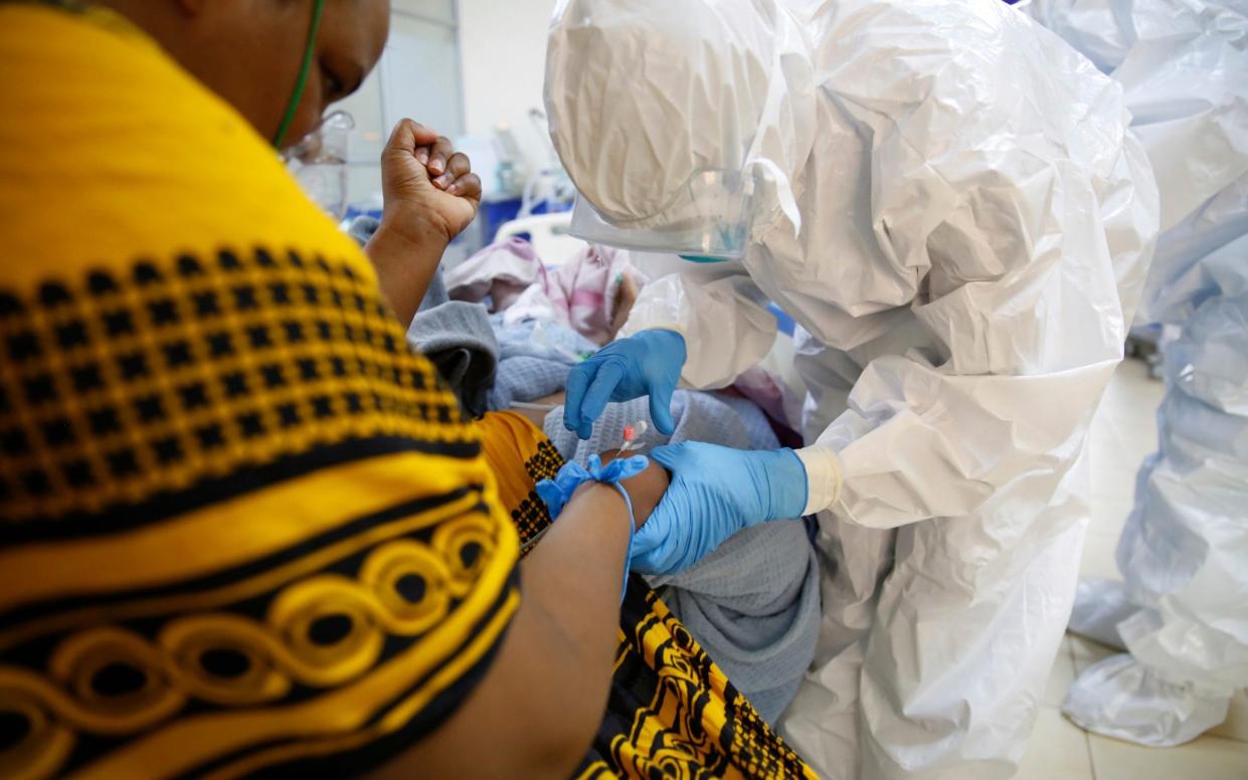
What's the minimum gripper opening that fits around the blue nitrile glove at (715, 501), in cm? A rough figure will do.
12 cm
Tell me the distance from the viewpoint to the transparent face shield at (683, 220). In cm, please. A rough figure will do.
It's roughly 92 cm from the lens.
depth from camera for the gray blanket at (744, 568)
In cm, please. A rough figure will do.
That's 102 cm.
